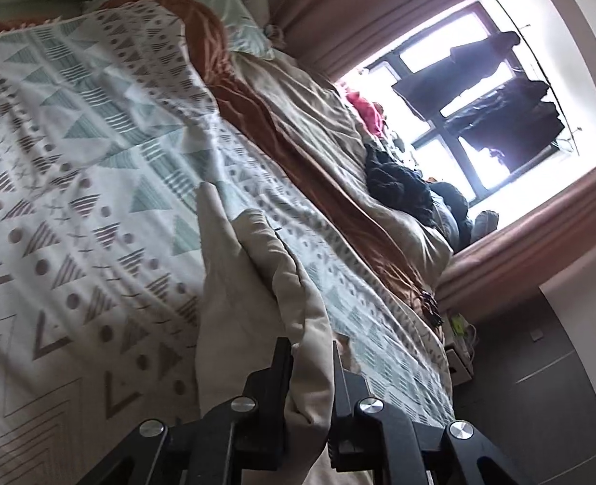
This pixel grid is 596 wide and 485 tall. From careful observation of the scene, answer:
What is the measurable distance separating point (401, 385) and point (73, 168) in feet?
2.597

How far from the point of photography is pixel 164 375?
0.242m

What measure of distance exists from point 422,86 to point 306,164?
53.74 inches

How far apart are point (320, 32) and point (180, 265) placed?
57.28 inches

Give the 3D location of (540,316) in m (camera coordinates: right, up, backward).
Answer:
(1.737, -0.478, -1.545)

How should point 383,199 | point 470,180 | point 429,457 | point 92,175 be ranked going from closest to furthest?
point 429,457 → point 92,175 → point 383,199 → point 470,180

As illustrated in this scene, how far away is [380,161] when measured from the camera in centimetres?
148.7

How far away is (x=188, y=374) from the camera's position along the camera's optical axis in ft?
0.867

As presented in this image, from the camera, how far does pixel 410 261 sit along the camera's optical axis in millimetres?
1114

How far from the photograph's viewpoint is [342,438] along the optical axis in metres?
0.065

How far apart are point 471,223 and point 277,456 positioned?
2.247 meters

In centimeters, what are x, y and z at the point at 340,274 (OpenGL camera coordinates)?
(10.5, -7.8, -71.7)

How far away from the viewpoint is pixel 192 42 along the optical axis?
59.3 centimetres

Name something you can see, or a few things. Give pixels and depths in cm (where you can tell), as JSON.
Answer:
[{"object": "rust-orange blanket", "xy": [247, 105], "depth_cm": 74.6}, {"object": "window", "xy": [473, 90]}, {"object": "tan quilt", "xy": [330, 138]}, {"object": "beige garment", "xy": [257, 293]}]

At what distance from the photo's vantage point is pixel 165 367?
0.815ft

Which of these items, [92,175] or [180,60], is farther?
[180,60]

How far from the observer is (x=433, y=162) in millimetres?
2453

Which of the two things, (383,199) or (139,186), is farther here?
(383,199)
